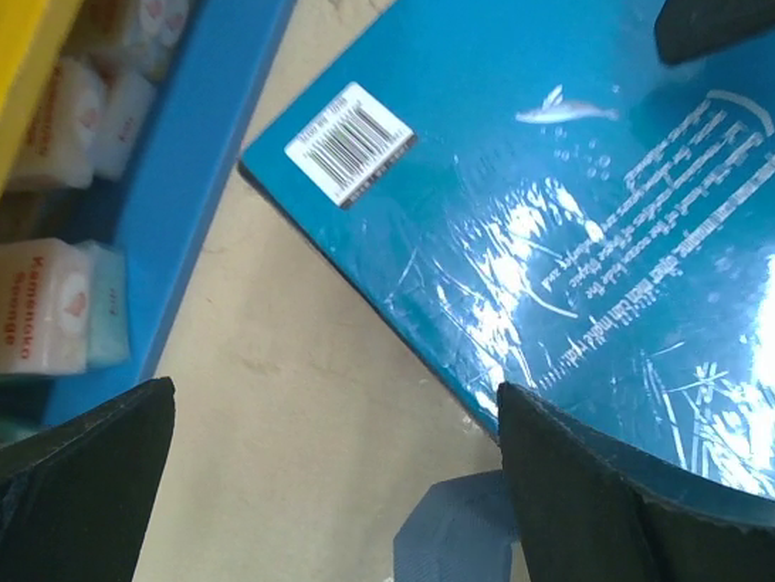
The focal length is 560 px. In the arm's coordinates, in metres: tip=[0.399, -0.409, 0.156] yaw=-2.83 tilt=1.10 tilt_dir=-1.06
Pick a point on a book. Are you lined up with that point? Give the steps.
Book: at (571, 215)
Going straight down, the gripper lands at: (443, 412)
Offset right in the image ~ 0.064 m
Offset up in the image ~ 0.052 m
Image right, in the arm's axes = (cos(yaw), sin(yaw)) = (cos(-2.83), sin(-2.83)) = (-0.952, -0.307)
Image up, in the arm's axes = (-sin(yaw), cos(yaw)) = (0.307, -0.952)
Move = offset right * image right + offset up * image up = 0.064 * (-0.952, -0.307) + 0.052 * (0.307, -0.952) = (-0.045, -0.069) m
Goal = tip + move = (0.399, -0.409) + (-0.045, -0.069) = (0.354, -0.478) m
Distance to move = sqrt((-0.045)**2 + (-0.069)**2) = 0.082 m
Lined up (within 0.02 m)? 0.082 >= 0.02, so no
